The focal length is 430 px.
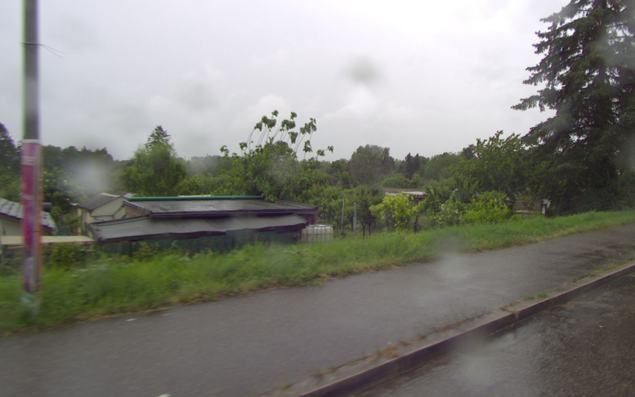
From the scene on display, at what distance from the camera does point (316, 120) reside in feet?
62.5

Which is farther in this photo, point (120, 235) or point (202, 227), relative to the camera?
point (202, 227)

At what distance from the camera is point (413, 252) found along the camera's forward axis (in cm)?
753

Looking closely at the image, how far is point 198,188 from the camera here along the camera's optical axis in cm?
3681

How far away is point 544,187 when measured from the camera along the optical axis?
24256 mm

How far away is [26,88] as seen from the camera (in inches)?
172

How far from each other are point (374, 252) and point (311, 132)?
1251cm

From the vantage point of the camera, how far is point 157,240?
10.7 meters

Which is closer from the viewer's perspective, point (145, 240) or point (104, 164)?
point (145, 240)

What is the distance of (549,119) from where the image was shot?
22.9 meters

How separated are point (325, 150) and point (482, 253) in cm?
1248

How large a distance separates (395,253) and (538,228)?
604 centimetres

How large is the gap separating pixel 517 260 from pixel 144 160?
14.9m

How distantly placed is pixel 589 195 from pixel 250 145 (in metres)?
17.9

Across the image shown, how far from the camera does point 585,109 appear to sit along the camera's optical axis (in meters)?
19.9

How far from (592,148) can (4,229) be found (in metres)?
22.3

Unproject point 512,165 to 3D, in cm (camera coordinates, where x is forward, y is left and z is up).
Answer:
(3103, -1445, 236)

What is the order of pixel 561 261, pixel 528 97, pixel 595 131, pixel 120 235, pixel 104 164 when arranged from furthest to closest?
pixel 104 164 > pixel 528 97 > pixel 595 131 > pixel 120 235 > pixel 561 261

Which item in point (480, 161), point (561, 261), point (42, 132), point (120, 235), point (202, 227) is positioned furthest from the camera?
point (480, 161)

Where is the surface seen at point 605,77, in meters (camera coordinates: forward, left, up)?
(19.04, -13.39, 5.38)

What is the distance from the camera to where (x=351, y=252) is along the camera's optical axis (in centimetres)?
725

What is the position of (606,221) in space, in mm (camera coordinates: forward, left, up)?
(13809, -9642, -739)

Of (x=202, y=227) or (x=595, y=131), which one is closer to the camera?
(x=202, y=227)
